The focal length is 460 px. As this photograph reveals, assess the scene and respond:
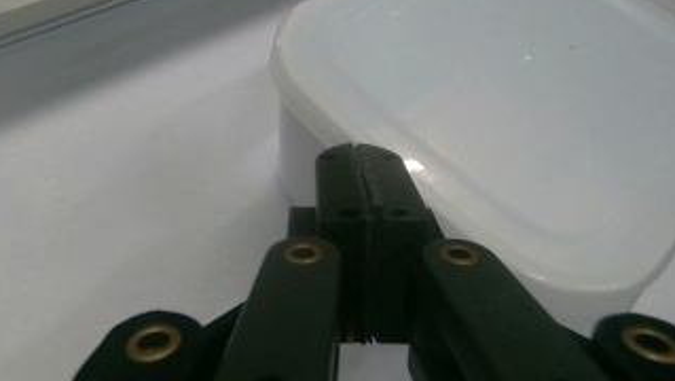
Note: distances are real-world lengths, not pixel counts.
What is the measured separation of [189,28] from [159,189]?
0.092 metres

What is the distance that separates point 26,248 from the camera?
0.478 feet

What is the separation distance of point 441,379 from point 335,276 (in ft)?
0.078

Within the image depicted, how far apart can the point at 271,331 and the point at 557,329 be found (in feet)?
0.126

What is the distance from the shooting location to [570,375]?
0.054 m

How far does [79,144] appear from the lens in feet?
0.562

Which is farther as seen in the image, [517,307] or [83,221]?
[83,221]

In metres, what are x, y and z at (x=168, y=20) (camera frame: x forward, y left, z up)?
(0.218, 0.081, 0.082)

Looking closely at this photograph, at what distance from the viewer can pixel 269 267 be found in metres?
0.076

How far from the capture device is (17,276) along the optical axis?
141mm

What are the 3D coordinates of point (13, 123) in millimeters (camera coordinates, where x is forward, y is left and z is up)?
(172, 124, 26)

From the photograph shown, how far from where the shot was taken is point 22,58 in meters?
0.190

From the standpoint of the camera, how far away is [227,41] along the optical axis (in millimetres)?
215

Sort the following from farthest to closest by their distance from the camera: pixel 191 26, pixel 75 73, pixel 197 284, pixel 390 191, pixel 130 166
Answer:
1. pixel 191 26
2. pixel 75 73
3. pixel 130 166
4. pixel 197 284
5. pixel 390 191

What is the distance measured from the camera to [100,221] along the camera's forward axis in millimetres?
155

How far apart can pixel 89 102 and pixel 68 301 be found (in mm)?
85

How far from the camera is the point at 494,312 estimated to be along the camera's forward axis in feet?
0.215

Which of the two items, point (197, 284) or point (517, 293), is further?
point (197, 284)

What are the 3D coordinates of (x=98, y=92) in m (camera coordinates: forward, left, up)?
(0.187, 0.099, 0.041)

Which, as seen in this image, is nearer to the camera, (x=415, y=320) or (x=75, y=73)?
(x=415, y=320)

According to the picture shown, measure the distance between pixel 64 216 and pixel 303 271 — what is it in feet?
0.388

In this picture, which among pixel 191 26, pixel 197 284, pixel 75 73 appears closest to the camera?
pixel 197 284

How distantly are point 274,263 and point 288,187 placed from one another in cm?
9.7
